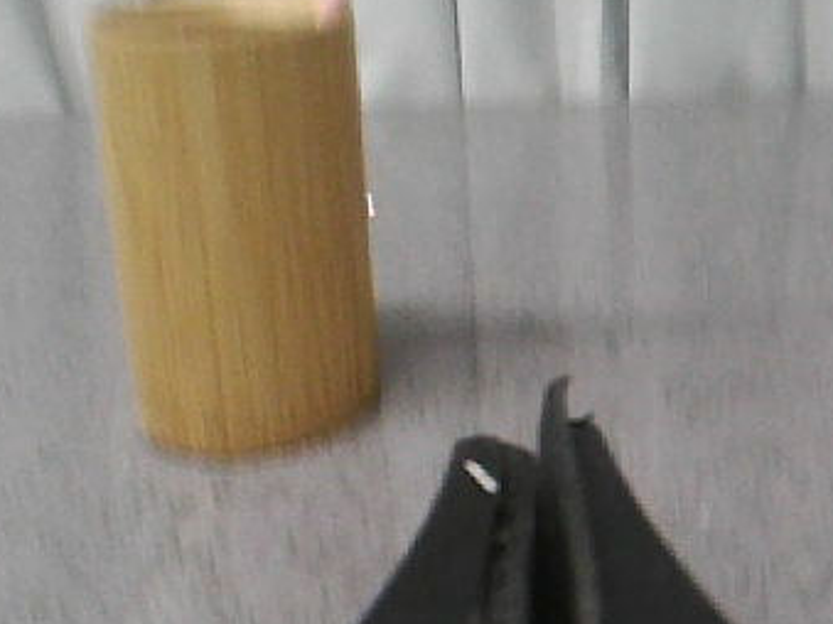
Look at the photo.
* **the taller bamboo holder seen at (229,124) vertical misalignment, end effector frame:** down: 32 mm
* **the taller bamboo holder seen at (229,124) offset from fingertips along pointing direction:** 231 mm
